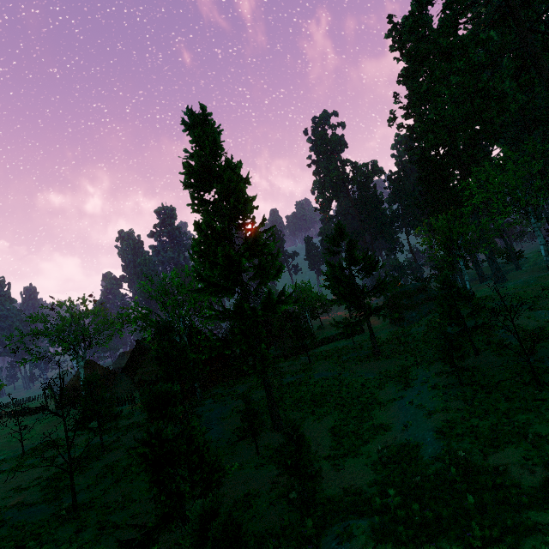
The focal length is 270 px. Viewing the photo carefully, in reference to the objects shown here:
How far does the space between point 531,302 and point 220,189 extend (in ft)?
96.9

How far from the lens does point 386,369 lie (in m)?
24.6

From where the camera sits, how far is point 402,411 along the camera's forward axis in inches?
677

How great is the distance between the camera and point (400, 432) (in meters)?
15.2

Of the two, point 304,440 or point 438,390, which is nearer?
point 304,440

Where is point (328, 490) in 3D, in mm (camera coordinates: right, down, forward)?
(2442, 9671, 12305)

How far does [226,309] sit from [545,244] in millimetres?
39362

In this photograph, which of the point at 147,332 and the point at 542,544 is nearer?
the point at 542,544

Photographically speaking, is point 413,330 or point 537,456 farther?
point 413,330

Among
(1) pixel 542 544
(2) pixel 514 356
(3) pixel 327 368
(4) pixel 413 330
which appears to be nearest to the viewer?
(1) pixel 542 544

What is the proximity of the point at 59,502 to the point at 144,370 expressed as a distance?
18.7 metres

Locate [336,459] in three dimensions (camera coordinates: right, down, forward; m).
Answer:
(3.32, 9.86, 14.65)

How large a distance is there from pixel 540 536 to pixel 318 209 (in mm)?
73976

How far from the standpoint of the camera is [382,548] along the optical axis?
7.29 meters

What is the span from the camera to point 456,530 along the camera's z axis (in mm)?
7410

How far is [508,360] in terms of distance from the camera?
16859 mm

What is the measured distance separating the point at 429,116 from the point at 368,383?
3596 centimetres

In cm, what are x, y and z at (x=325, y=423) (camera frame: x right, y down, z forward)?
(357, 1040, 1919)

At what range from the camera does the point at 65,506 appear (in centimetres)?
1323

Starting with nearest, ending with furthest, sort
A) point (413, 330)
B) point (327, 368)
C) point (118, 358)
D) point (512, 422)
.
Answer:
point (512, 422) → point (327, 368) → point (413, 330) → point (118, 358)

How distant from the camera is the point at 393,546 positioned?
728cm

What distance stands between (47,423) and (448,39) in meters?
70.2

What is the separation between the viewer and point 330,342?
1612 inches
